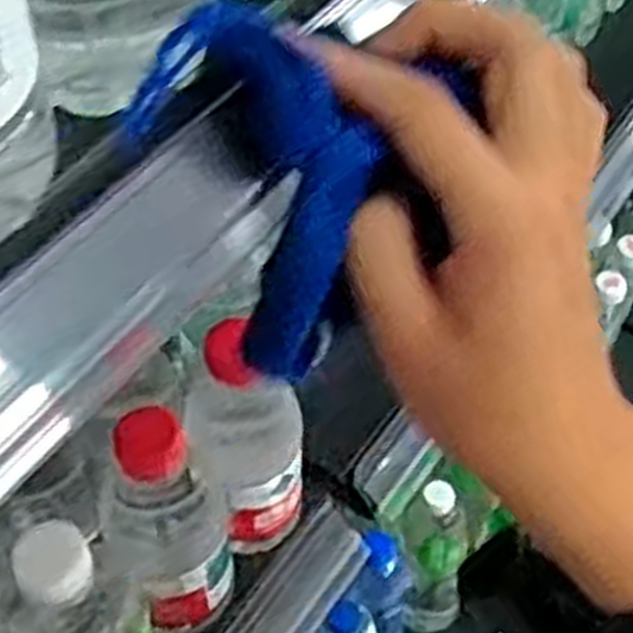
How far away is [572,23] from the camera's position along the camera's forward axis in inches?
34.49

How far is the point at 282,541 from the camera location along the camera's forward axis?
2.093ft

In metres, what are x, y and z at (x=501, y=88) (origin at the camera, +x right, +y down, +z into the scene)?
(0.055, -0.068, 0.319)

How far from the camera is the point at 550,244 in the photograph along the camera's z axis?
30.4 centimetres

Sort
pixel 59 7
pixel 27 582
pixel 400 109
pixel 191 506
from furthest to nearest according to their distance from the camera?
1. pixel 191 506
2. pixel 27 582
3. pixel 400 109
4. pixel 59 7

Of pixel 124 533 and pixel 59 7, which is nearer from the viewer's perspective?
pixel 59 7

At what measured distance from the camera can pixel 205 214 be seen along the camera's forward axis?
0.318 m

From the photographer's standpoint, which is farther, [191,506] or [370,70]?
[191,506]

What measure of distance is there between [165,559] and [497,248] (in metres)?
0.308

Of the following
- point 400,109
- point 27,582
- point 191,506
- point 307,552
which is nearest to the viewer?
point 400,109

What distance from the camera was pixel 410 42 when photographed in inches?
12.91

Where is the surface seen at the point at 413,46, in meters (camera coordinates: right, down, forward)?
(0.030, -0.082, 0.328)

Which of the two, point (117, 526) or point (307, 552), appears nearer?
point (117, 526)

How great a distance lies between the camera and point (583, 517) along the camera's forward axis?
0.332 metres

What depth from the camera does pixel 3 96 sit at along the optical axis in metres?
0.242

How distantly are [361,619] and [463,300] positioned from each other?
75.2 centimetres

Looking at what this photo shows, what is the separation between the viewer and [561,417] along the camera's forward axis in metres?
0.327

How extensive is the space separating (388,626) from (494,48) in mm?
883

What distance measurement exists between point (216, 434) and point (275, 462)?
3.9cm

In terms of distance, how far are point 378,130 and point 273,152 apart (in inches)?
1.21

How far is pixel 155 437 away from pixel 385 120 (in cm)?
23.8

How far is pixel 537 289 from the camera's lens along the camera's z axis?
1.006 feet

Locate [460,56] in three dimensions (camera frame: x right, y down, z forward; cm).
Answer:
(4.4, -7.8, 32.3)
